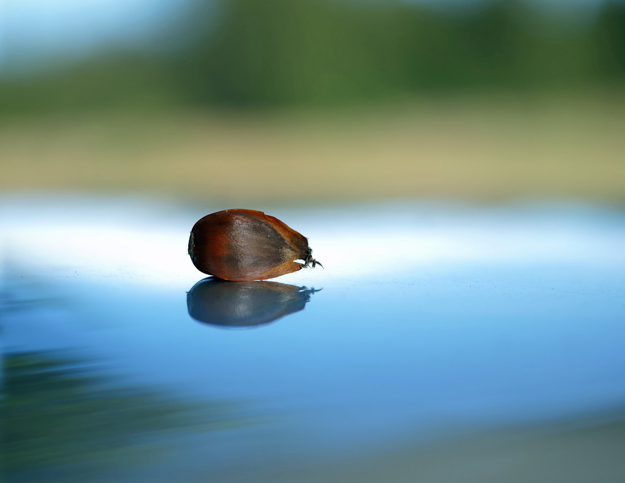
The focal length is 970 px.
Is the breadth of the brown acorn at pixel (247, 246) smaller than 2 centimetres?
Yes
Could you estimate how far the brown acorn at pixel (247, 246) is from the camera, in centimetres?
13.3
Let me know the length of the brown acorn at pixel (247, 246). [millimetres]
17
